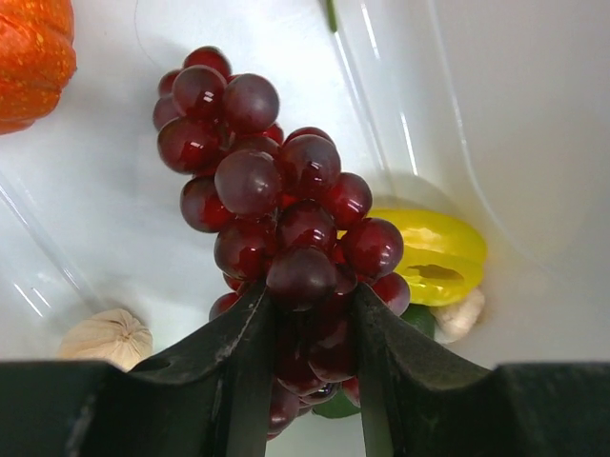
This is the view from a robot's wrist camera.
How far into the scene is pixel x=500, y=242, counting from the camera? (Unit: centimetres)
Roughly 22.6 centimetres.

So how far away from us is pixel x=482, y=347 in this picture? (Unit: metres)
Roughly 0.271 metres.

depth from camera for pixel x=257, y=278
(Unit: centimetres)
Roughly 13.3 centimetres.

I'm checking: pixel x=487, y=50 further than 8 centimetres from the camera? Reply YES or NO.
YES.

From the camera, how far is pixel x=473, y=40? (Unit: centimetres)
Roughly 17.7 centimetres.

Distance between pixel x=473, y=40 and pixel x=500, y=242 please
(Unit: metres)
Roughly 0.109 metres.

